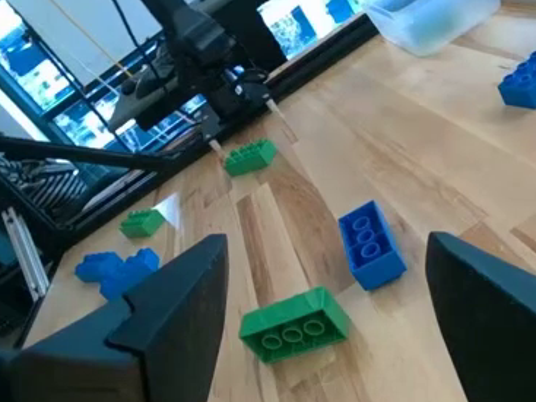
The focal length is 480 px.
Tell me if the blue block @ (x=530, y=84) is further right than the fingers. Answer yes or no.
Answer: Yes.
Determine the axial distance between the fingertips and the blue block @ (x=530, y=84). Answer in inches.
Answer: Around 10.9 inches.
